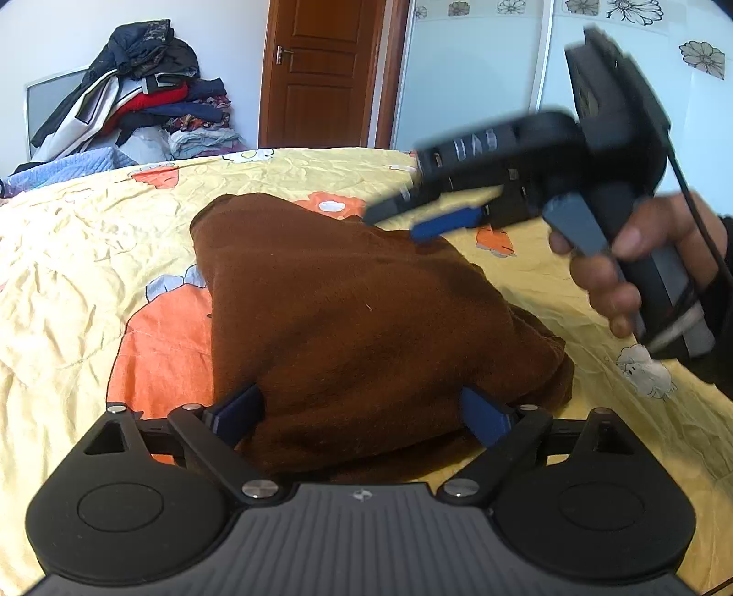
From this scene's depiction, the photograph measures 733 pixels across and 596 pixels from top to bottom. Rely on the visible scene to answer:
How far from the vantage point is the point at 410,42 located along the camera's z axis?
4.031 feet

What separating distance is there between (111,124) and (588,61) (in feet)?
6.767

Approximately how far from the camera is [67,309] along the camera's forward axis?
20.7cm

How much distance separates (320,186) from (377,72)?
252.2 cm

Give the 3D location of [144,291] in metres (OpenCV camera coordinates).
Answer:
(-0.175, -0.013, 0.238)

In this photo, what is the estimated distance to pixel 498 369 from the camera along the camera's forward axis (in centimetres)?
15.3

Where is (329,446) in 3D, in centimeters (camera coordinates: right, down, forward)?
(-1.3, 5.4, 12.6)

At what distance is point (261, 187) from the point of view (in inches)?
18.33

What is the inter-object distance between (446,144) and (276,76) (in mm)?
2553

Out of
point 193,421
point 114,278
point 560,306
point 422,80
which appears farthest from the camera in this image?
point 422,80

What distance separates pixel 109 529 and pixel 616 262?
209mm

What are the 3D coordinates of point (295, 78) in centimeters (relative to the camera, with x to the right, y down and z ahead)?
(-49.4, -168.6, 209.9)

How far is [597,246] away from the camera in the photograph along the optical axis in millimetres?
142

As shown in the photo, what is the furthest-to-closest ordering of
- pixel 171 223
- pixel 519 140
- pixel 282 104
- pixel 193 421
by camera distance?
pixel 282 104
pixel 171 223
pixel 519 140
pixel 193 421

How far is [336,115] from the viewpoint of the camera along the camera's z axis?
2441 mm

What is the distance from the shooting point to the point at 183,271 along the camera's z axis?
265 millimetres

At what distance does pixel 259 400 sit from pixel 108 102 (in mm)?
1971

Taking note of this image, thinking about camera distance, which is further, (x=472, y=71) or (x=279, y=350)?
(x=472, y=71)

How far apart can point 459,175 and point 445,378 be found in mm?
89

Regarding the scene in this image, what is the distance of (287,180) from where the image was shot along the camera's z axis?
0.498 metres

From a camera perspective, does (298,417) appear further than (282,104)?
No

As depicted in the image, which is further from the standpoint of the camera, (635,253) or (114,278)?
(114,278)

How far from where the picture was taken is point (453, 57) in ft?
3.448
